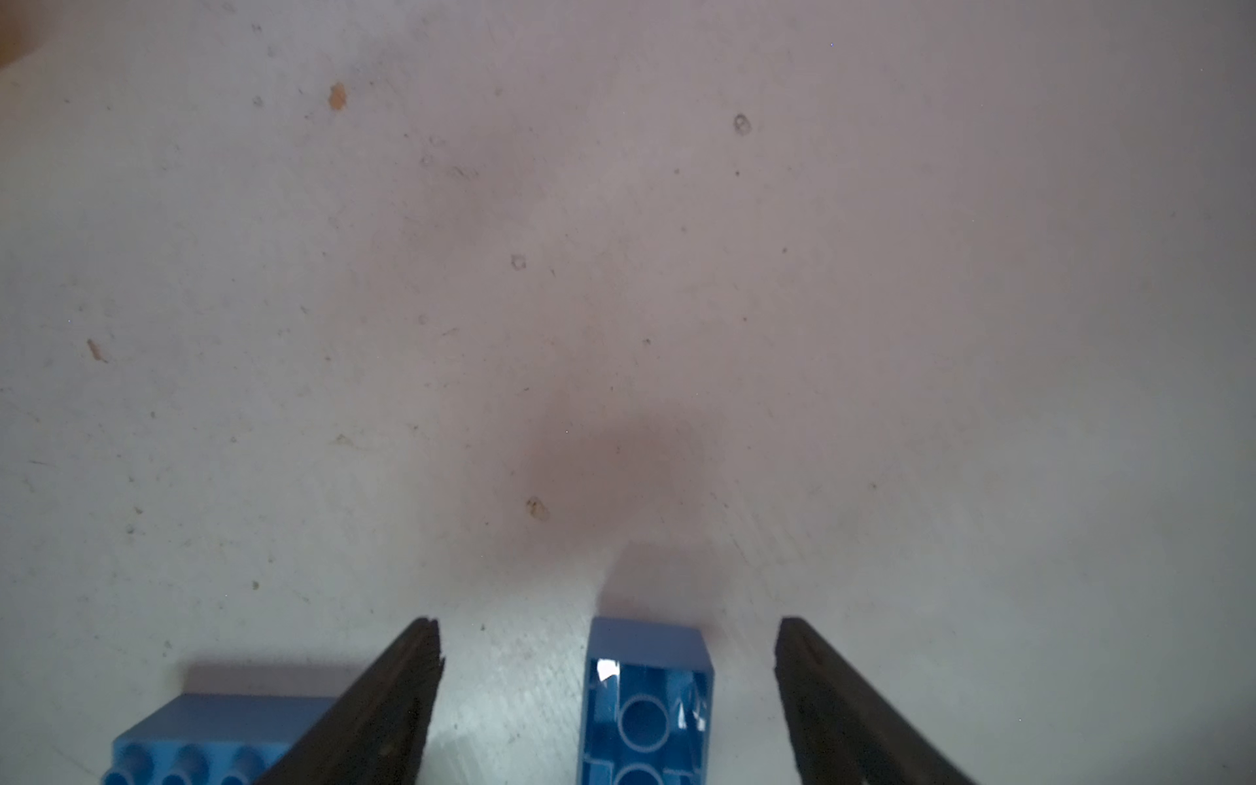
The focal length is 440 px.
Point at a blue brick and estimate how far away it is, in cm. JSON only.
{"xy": [647, 663], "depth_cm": 10.9}
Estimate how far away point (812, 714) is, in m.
0.081
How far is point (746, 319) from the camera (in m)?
0.131
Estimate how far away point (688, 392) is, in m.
0.131
